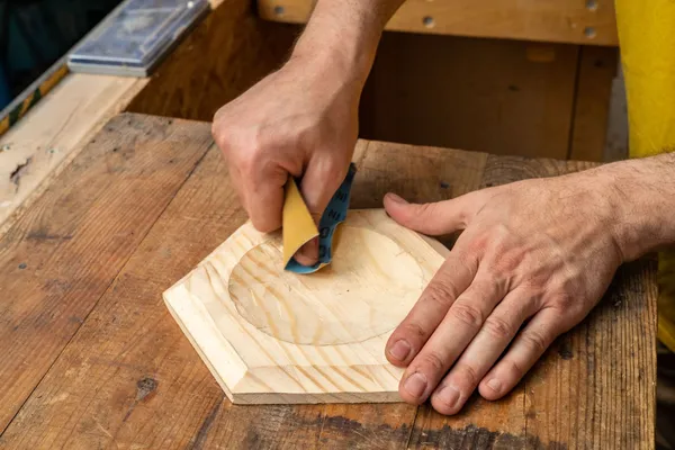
Operator: Measure how far the surface at [17, 385] and the surface at [272, 234] are from each other. Roughly is fine. Use a full sentence.
Robot: A straight line from the surface at [17, 385] to the surface at [272, 234] would be 189 millimetres long.
Operator: Guess how far the wooden plank @ [305, 314] is from the lens. Roughly is fine. Use a full sentence.
Robot: From the lens, the wooden plank @ [305, 314] is about 690 millimetres away.
Operator: Looking at this photo, what's the depth of the surface at [272, 234]? Roughly is fine. Use a full sentence.
Robot: From where the picture was taken, the surface at [272, 234] is about 744 millimetres away.
Operator: Let me know the depth of the surface at [538, 370]. Roughly is fine. Use a full sentence.
Robot: The surface at [538, 370] lies at roughly 650 millimetres from the camera.
Operator: Calculate the distance from the wooden plank @ [305, 314] to the surface at [340, 312]. Roughly is fine. Use a full sentence.
Robot: As the crow flies, the wooden plank @ [305, 314] to the surface at [340, 312] is 21 millimetres.
